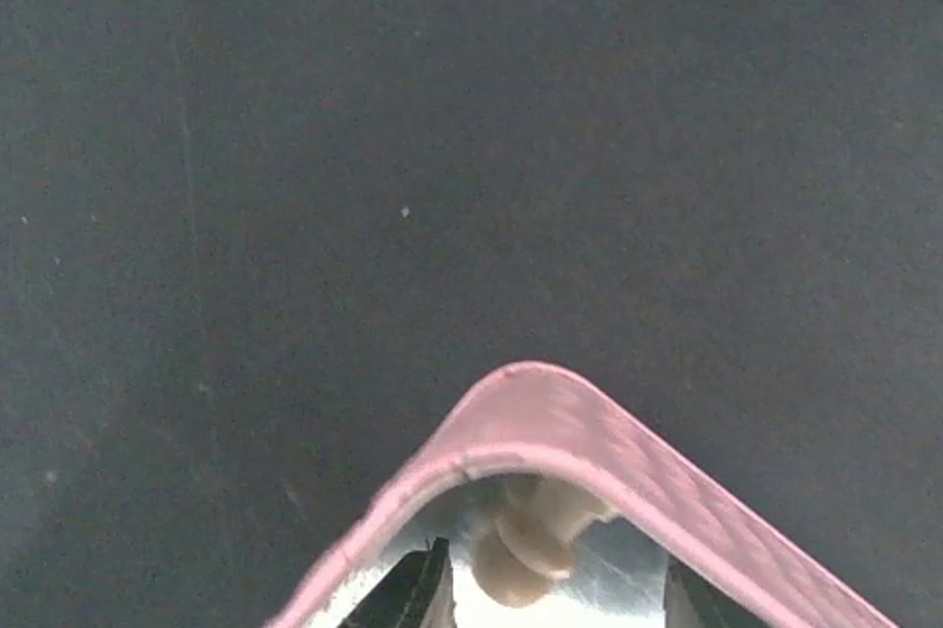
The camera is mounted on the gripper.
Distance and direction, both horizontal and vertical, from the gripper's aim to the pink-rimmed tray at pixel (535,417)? left: 0.1 inches, then up: 0.7 inches
